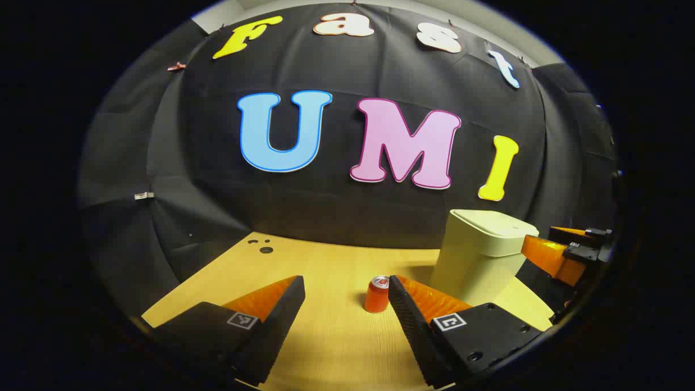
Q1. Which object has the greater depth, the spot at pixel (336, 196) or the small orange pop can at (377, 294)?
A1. spot at pixel (336, 196)

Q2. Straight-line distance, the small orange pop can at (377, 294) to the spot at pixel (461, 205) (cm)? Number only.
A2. 45.8

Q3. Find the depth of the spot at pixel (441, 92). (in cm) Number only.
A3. 48.4

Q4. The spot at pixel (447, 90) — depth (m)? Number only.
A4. 0.478

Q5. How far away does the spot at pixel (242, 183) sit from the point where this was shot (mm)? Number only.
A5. 601

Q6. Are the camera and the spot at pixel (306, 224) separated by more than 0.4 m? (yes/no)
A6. yes

